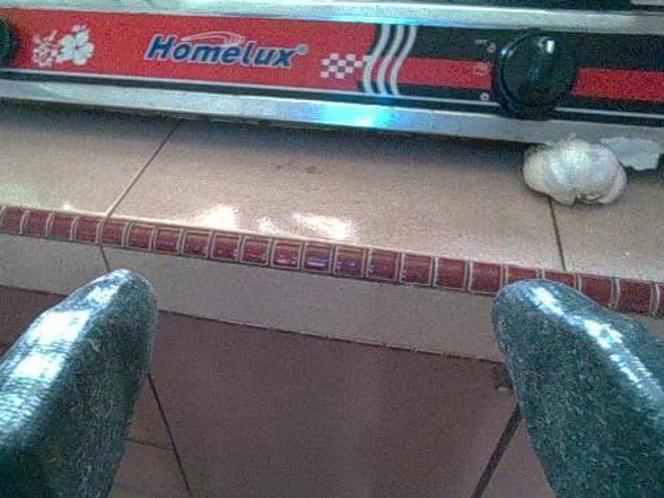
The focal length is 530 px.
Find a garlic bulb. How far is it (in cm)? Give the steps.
Pixel: (572, 170)
Endpoints: (574, 139), (574, 201)
Apparent size = 201 − 139 = 62 px
Real size ≈ 3.6 cm
Distance from the camera = focal length × real size ÷ apparent size = 530 × 3.6 ÷ 62 = 30.8 cm
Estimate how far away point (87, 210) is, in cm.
33.9
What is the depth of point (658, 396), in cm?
6.3
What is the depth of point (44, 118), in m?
0.432
